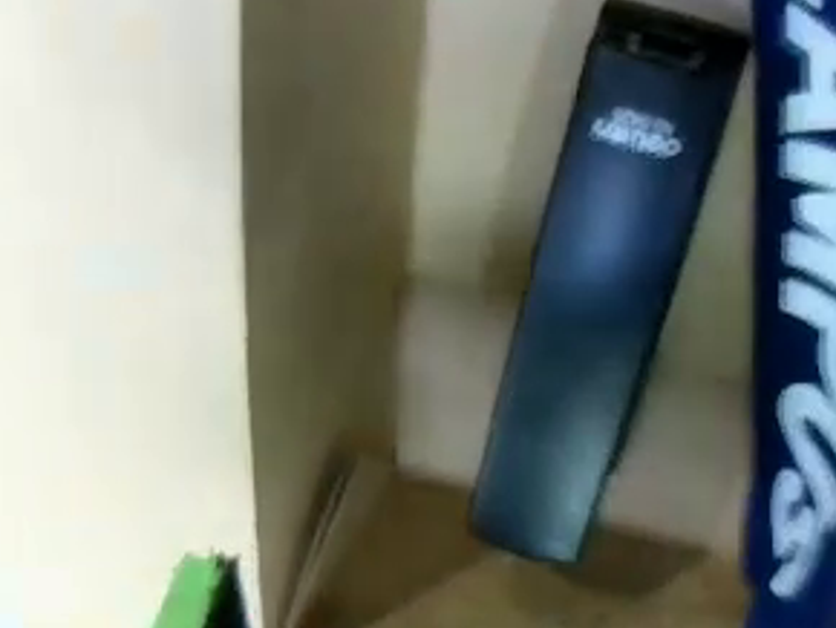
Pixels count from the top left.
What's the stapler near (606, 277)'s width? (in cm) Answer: 3.0 cm
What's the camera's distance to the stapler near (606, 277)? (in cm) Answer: 21.4 cm
